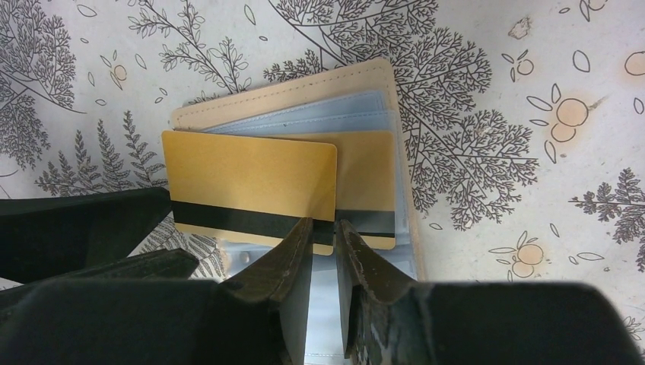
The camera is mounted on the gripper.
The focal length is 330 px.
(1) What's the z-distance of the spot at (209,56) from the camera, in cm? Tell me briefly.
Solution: The camera is 15.1 cm from the spot at (209,56).
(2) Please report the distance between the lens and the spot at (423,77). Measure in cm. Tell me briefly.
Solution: Roughly 13.1 cm from the viewpoint.
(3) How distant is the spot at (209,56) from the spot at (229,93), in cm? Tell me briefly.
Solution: Looks like 1.9 cm.
